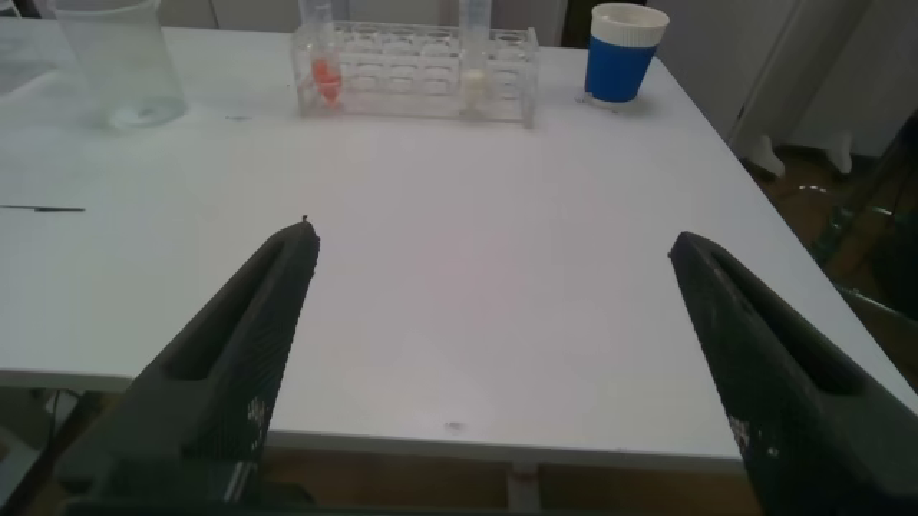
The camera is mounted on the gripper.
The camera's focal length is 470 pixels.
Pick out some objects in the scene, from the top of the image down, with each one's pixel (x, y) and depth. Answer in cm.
1. clear plastic test tube: [475, 30], 43.2 cm
2. blue paper cup: [624, 37], 45.8 cm
3. clear plastic beaker: [119, 48], 40.1 cm
4. clear plastic test tube: [324, 49], 45.0 cm
5. clear test tube rack: [409, 70], 46.6 cm

